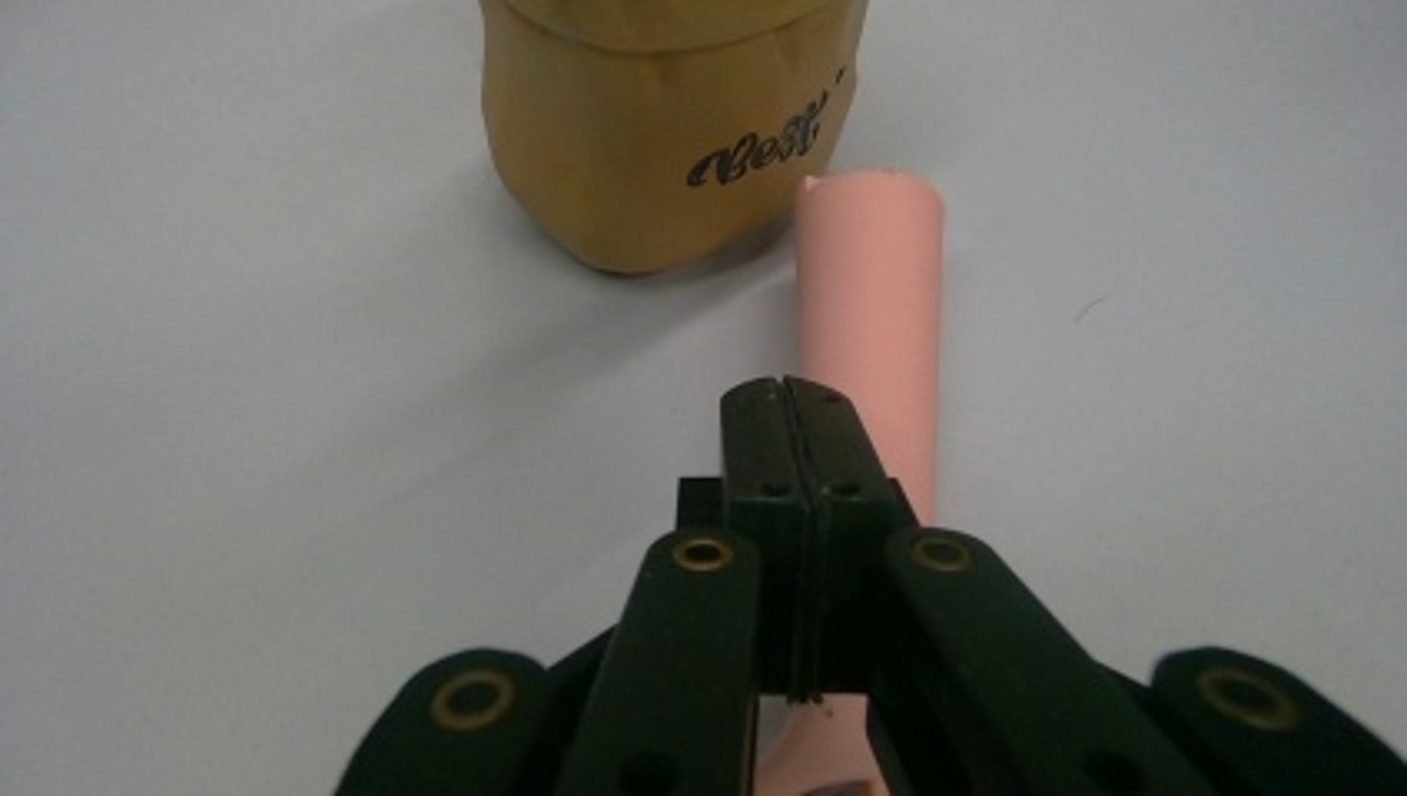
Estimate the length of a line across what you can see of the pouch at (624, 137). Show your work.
True size ≈ 7.6 cm
Edge pixels: (489, 137), (837, 137)
Apparent size = 837 - 489 = 348 px
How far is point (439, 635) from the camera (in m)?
0.133
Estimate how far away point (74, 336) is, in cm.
15.7
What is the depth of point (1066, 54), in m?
0.209
